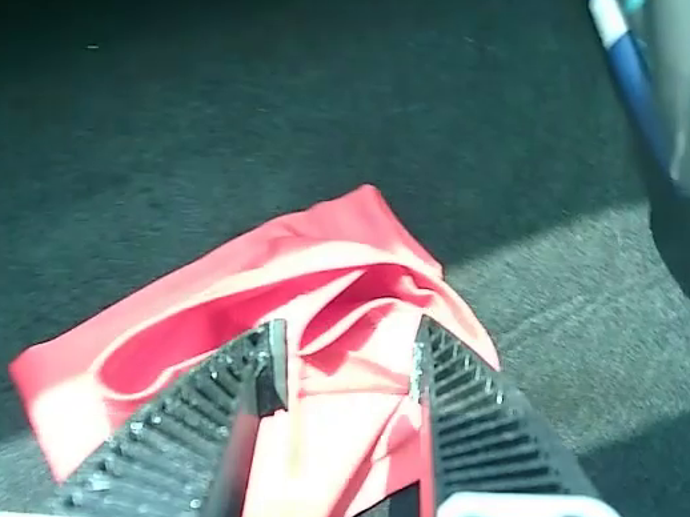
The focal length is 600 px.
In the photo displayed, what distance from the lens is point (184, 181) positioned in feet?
0.85

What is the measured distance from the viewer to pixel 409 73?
269 millimetres

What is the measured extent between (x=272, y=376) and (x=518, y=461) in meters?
0.05

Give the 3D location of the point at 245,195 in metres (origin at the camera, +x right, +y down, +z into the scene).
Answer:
(-0.043, -0.027, 0.259)

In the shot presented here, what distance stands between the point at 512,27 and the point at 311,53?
0.09m

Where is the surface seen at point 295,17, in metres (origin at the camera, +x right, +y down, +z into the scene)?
(-0.022, -0.106, 0.267)

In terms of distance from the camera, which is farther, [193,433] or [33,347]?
[33,347]

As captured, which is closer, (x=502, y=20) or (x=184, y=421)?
(x=184, y=421)

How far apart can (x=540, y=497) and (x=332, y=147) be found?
0.660 feet

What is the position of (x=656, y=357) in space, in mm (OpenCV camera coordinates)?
(135, 43, 267)

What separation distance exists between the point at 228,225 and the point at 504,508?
7.77 inches

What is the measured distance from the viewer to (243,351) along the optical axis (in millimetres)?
124

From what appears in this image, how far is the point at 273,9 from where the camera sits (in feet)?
0.87

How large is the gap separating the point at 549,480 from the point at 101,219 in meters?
0.22

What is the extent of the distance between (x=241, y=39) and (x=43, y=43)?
3.32 inches

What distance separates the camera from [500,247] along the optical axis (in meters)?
0.27

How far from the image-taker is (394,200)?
264 millimetres

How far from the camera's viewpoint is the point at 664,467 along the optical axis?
263mm

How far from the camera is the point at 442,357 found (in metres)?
0.12

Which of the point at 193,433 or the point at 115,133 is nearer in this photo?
the point at 193,433

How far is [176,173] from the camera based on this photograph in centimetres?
25.8
